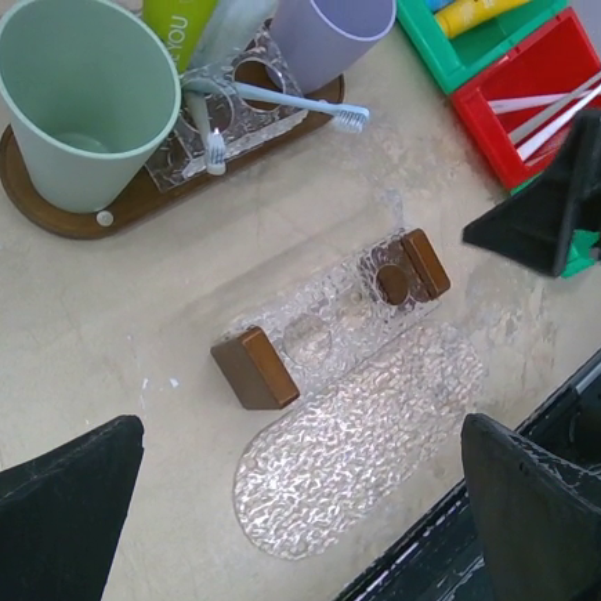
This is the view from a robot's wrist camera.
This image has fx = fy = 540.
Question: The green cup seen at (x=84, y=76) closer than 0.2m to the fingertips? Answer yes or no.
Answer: No.

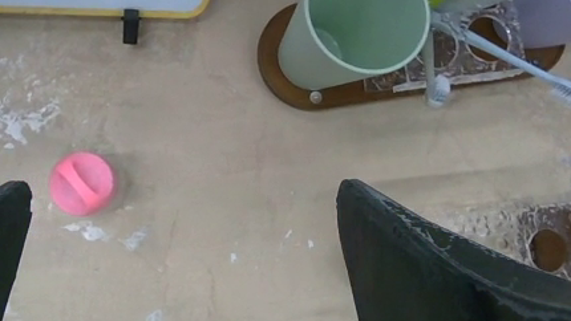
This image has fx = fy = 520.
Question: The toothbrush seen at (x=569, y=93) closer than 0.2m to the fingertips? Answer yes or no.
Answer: No.

